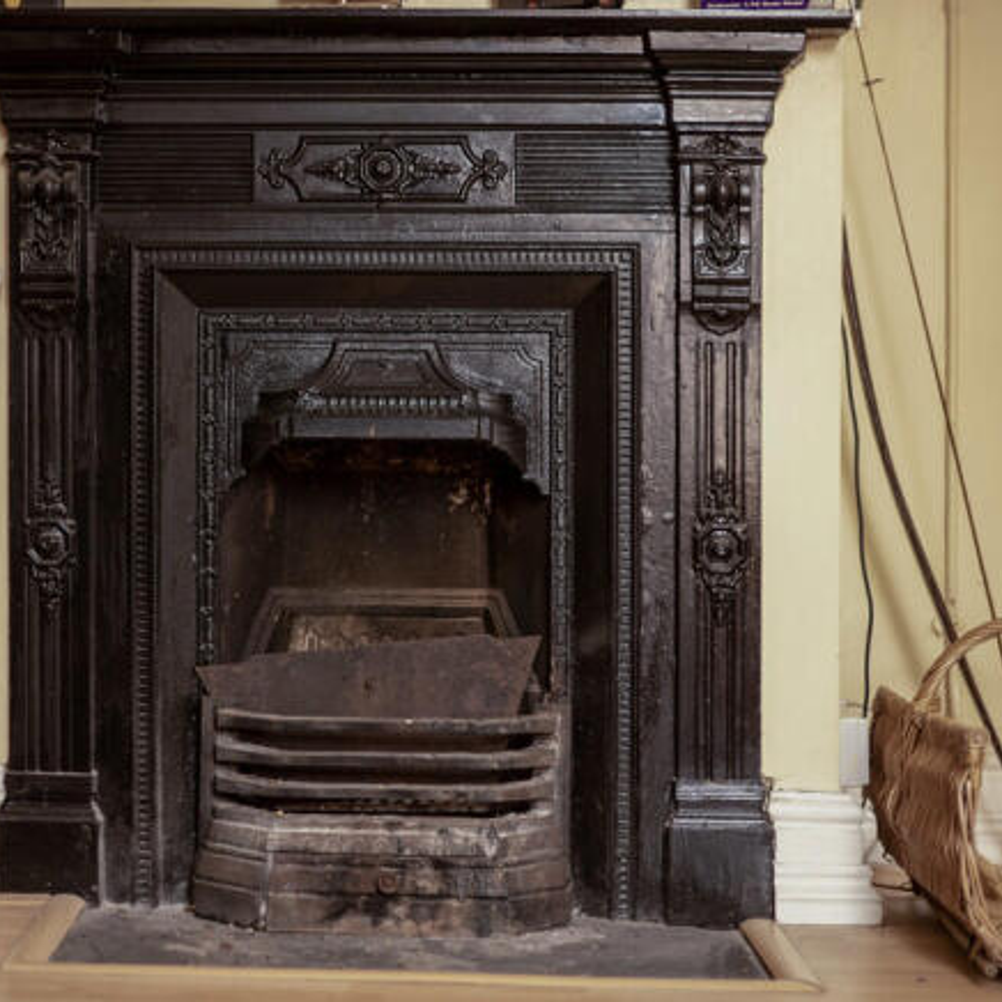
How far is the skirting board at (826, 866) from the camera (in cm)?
270.0
